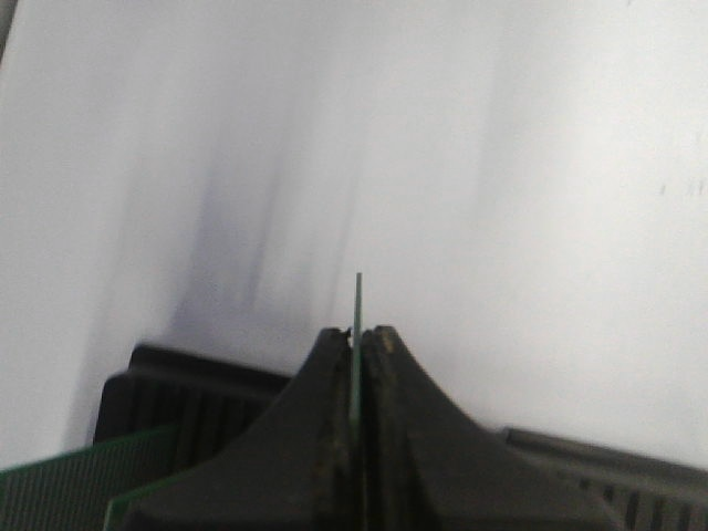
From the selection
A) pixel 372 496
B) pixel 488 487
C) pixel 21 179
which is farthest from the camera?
pixel 21 179

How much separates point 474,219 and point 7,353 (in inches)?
9.48

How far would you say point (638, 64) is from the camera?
27.1cm

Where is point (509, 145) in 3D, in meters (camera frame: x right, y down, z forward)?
(0.077, -0.047, 0.270)

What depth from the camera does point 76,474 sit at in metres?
0.178

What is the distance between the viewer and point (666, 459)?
24.0cm

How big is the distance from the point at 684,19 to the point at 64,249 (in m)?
0.333

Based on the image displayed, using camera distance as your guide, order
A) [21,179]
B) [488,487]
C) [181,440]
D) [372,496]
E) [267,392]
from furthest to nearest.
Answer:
1. [21,179]
2. [267,392]
3. [181,440]
4. [372,496]
5. [488,487]

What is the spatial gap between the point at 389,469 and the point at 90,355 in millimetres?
234

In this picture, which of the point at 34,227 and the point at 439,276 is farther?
the point at 34,227

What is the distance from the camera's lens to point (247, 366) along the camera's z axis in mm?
262

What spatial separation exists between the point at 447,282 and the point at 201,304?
0.397 ft

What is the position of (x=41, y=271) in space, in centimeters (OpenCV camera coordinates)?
(-15.9, 1.6, 27.8)

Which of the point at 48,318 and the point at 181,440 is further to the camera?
the point at 48,318

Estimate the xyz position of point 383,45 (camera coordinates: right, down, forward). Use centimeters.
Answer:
(1.5, -10.2, 28.4)

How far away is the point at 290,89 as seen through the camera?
285mm

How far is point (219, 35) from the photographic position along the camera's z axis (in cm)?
29.3

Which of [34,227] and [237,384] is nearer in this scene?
[237,384]

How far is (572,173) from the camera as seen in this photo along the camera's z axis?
0.265 m

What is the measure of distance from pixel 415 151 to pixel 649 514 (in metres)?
0.182

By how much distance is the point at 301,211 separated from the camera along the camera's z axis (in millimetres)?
273

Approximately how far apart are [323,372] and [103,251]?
0.215 m

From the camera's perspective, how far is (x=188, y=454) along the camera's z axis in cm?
22.0
